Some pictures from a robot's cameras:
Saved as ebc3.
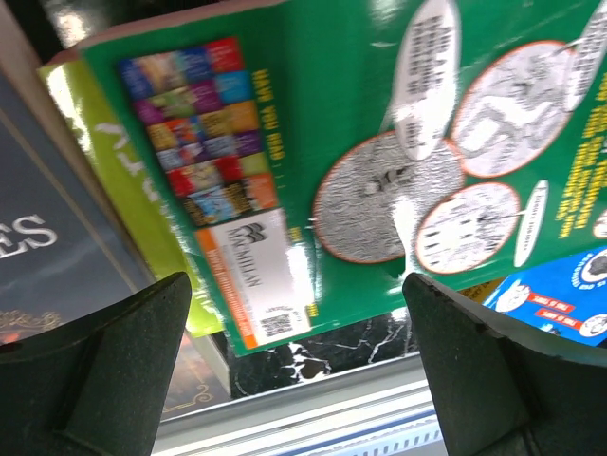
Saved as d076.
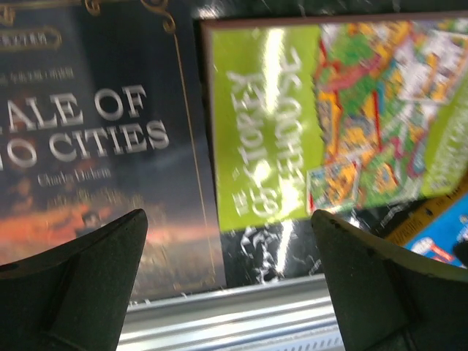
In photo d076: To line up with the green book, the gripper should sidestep right.
